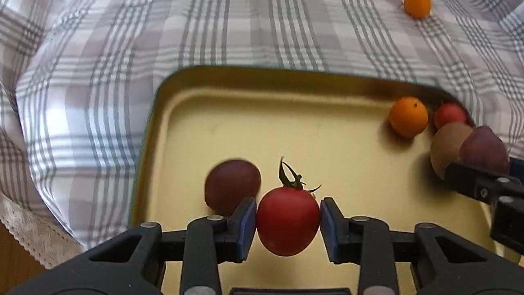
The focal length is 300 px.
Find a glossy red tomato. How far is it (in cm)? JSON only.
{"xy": [288, 226], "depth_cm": 13.8}
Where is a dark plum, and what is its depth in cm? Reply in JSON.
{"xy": [232, 185], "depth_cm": 19.9}
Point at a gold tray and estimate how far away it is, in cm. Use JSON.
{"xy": [247, 80], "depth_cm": 27.3}
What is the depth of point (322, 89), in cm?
28.9
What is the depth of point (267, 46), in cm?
30.6
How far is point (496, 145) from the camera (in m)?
0.16
